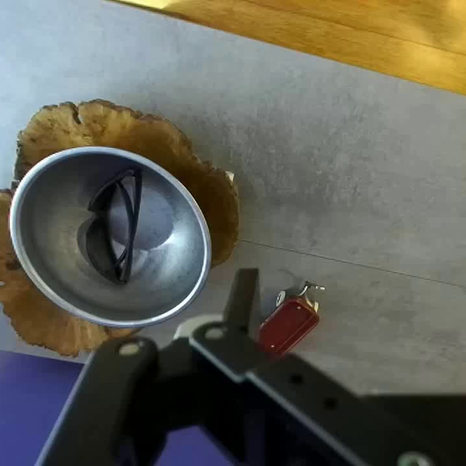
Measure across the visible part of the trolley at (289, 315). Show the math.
Physical size ≈ 5.5 cm
Edges: (275, 307), (313, 329)
Size in pixels = √((313 - 275)² + (329 - 307)²) = 44 px
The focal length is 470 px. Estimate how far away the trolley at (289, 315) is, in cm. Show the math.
Depth = focal length × physical size / size in pixels = 470 × 5.5 / 44 = 58.8 cm
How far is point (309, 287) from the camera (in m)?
0.60
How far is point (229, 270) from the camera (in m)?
0.59
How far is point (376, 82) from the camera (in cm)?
50.2
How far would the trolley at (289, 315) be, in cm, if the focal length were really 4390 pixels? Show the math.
Depth = focal length × physical size / size in pixels = 4390 × 5.5 / 44 = 548.8 cm
